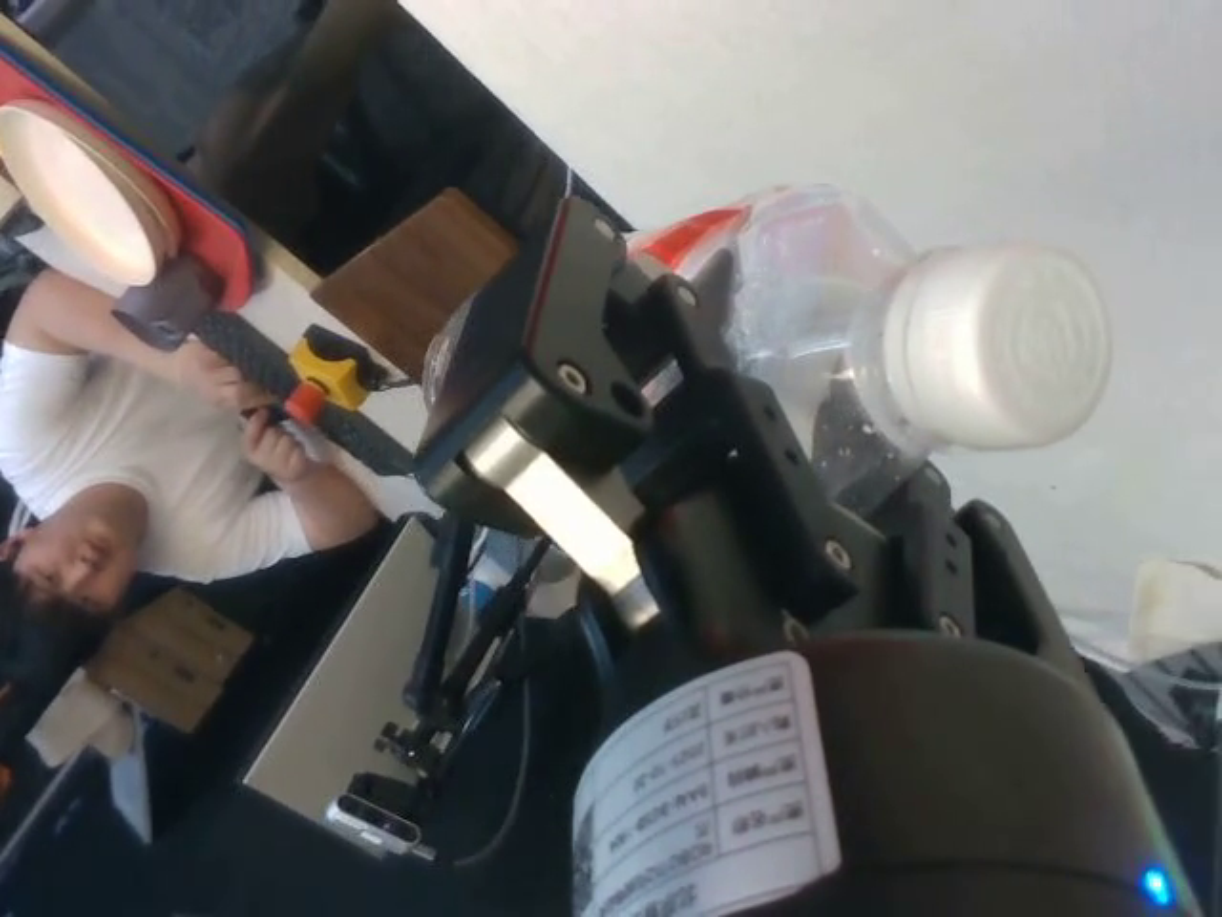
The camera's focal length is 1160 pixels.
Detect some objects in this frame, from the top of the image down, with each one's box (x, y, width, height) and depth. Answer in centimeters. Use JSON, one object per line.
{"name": "red tray", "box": [0, 44, 256, 267], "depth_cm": 127.6}
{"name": "beige bowl", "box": [0, 101, 179, 186], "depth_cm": 126.3}
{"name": "brown wooden block", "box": [313, 189, 203, 191], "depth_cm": 115.4}
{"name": "grey flat panel", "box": [244, 522, 191, 299], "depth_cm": 143.2}
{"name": "cardboard box", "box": [86, 588, 166, 144], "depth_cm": 351.9}

